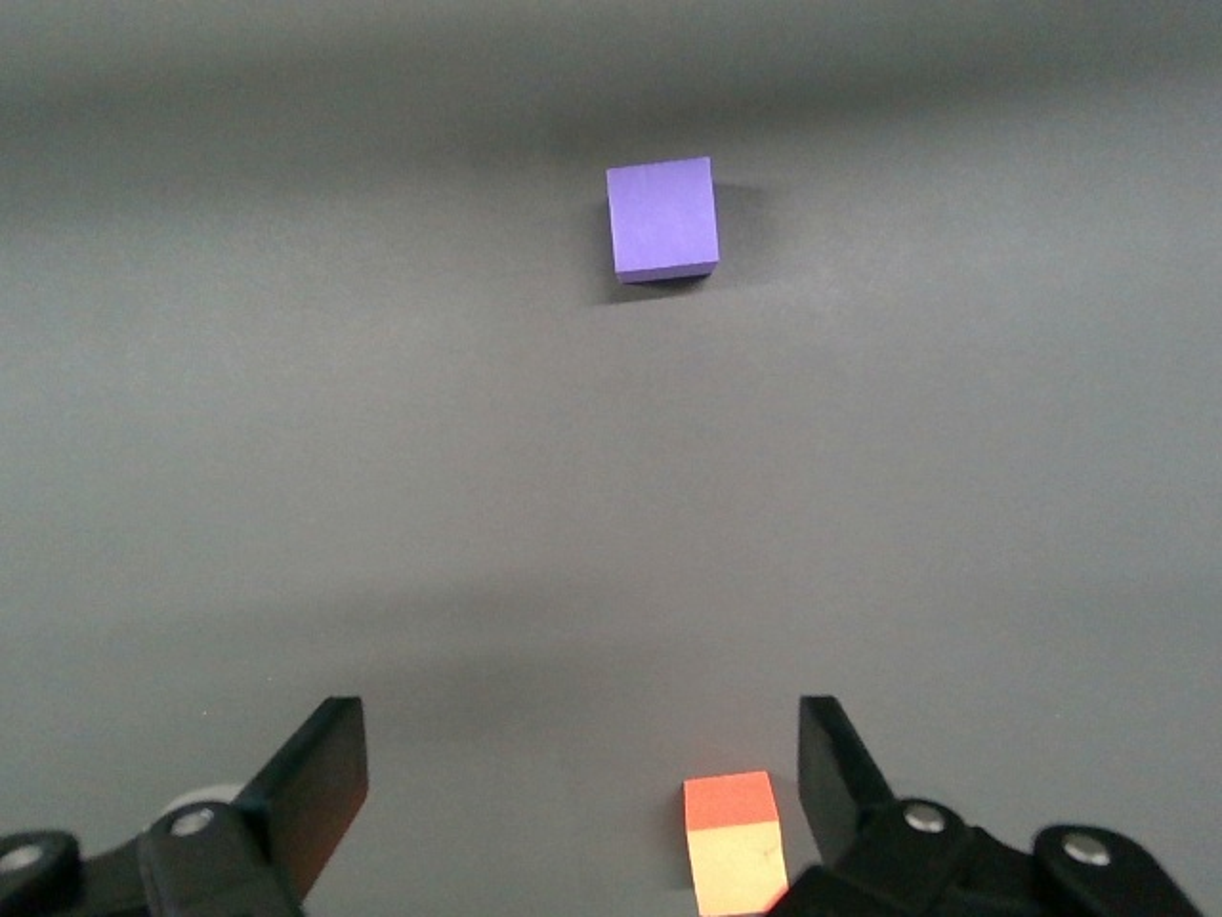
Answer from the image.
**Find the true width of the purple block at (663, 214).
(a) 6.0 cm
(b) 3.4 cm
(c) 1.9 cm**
a

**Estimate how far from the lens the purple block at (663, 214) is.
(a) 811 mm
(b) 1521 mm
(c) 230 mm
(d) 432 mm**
d

